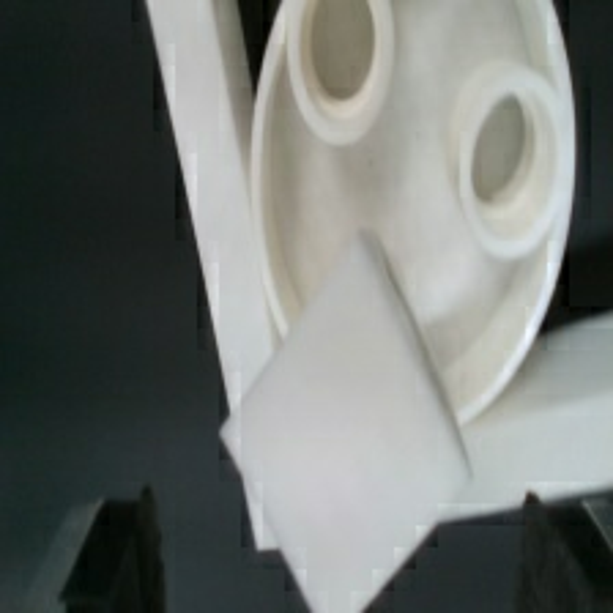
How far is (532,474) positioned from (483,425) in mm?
20

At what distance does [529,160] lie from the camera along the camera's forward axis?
5.82 inches

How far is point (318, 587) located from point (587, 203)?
137 millimetres

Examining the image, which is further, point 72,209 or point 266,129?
point 72,209

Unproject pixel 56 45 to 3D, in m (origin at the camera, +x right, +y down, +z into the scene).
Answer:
(-0.101, -0.057, 0.172)

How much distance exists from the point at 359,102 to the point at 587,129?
0.086 metres

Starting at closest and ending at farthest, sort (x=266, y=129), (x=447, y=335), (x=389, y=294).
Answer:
(x=389, y=294)
(x=266, y=129)
(x=447, y=335)

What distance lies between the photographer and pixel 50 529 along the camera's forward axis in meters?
0.225

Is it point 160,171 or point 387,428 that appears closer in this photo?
point 387,428

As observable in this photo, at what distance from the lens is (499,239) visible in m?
0.139

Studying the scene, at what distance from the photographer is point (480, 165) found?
15.4cm

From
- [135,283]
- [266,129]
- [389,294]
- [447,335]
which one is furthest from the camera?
[135,283]

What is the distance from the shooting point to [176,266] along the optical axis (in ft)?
0.611

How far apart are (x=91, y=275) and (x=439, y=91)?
151mm

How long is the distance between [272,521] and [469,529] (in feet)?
0.464

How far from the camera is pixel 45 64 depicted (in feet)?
0.570

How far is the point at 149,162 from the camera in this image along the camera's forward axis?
0.178 meters

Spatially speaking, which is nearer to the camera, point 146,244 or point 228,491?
point 146,244

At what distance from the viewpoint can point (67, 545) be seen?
0.235 ft

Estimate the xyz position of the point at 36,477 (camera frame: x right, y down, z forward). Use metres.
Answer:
(-0.138, 0.050, 0.219)

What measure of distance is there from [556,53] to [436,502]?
3.48 inches

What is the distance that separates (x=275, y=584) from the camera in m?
0.216

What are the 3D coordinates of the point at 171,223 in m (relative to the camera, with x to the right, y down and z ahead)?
(-0.059, -0.019, 0.182)
